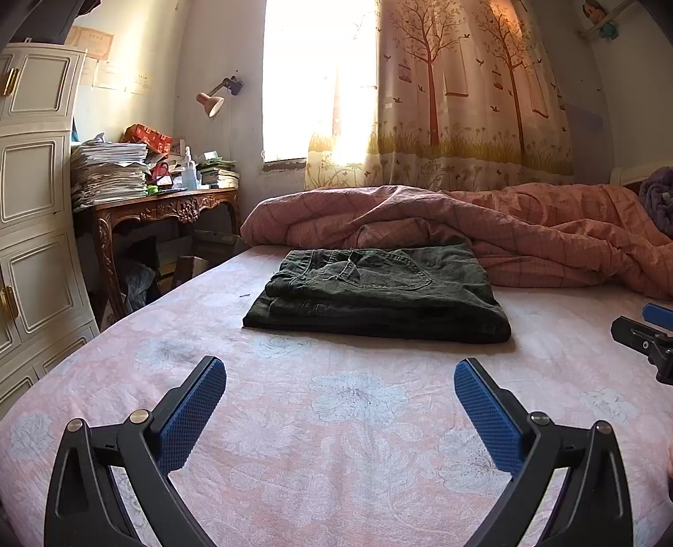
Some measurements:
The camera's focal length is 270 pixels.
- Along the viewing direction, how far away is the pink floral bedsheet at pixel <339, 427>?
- 17.8 centimeters
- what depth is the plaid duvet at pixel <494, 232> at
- 47.5 centimeters
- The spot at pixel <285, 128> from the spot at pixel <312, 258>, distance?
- 112.3 centimeters
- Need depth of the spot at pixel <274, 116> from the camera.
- 126.9 centimeters
